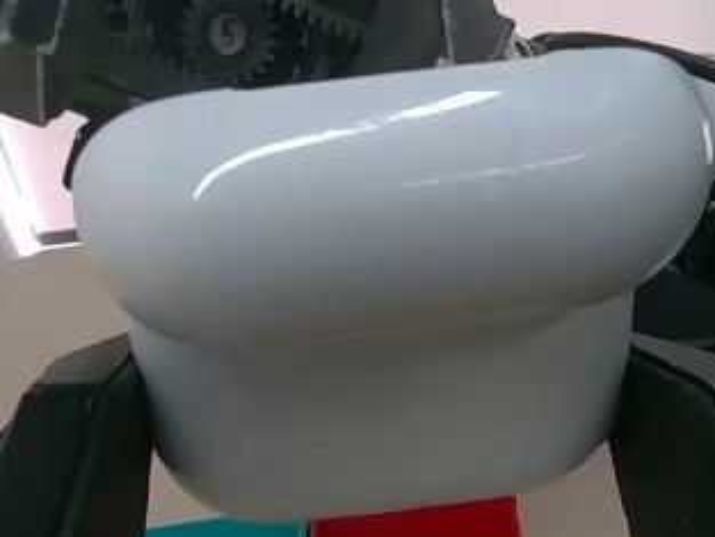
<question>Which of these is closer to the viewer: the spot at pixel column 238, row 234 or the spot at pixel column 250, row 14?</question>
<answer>The spot at pixel column 238, row 234.</answer>
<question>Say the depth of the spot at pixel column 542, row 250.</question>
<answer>7.1 cm.</answer>
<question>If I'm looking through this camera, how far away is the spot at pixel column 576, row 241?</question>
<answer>7.1 cm.</answer>
